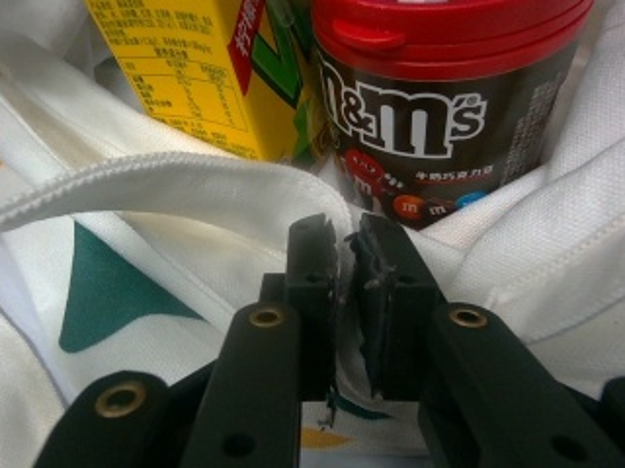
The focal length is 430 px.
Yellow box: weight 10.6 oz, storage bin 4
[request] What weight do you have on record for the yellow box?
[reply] 10.6 oz
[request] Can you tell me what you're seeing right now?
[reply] I see my dark gripper jaws around a white fabric strap, with white patterned cloth, a yellow box and an M&M's container behind it.
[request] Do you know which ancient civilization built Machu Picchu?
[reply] The Inca
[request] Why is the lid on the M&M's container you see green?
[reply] It isn't green; the lid is red.
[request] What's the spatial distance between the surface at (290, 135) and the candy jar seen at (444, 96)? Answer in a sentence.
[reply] It comes to 5.2 cm.
